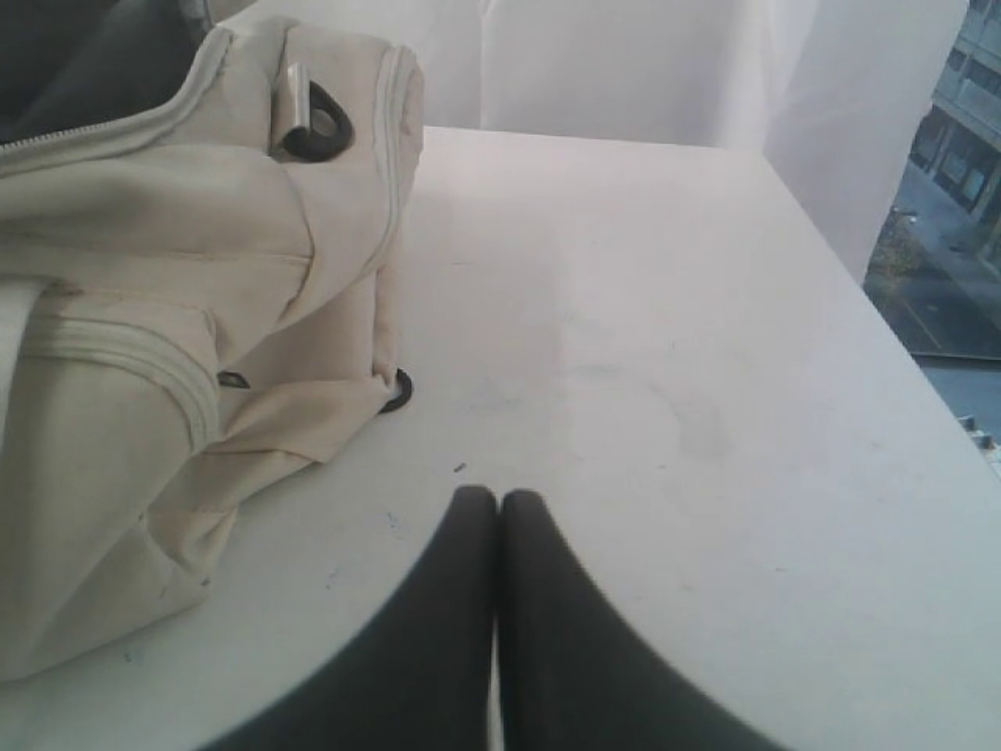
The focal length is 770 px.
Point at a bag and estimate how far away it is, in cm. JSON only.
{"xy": [199, 285], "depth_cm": 24.0}
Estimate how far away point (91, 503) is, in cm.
22.7
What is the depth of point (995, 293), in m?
2.178
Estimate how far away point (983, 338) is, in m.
1.996
